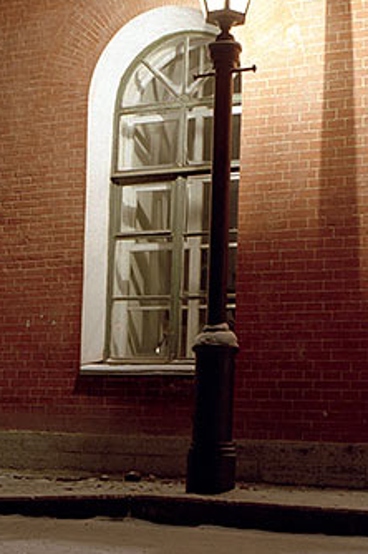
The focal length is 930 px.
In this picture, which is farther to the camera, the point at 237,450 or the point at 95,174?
the point at 95,174

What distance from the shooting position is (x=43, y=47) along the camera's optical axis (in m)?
8.50

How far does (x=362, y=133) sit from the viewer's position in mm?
7118

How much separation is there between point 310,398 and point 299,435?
0.29 meters

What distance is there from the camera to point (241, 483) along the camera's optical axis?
6909mm

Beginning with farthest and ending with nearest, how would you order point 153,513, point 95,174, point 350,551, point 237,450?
point 95,174 → point 237,450 → point 153,513 → point 350,551

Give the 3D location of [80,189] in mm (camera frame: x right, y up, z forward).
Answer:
(-899, 751, 8175)

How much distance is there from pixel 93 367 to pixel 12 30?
321 cm

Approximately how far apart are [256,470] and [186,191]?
2.60 metres

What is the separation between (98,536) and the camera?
16.3ft

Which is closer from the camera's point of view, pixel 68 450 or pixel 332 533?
pixel 332 533

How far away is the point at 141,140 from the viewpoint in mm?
8613

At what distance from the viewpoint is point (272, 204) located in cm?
734

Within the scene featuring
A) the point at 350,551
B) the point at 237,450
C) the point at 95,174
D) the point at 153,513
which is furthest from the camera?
the point at 95,174

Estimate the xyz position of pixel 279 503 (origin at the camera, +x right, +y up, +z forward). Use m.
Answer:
(0.57, -1.35, 5.49)

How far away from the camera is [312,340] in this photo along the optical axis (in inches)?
278

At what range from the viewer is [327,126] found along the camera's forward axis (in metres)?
7.24

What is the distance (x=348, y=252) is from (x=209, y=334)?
137 cm

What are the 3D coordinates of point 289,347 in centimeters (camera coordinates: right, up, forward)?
(81, -54, 714)

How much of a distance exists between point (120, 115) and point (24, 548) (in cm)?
497

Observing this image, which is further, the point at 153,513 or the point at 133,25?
the point at 133,25

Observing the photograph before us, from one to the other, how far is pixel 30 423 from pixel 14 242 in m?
1.62

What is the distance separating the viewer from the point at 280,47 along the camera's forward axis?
7483 mm
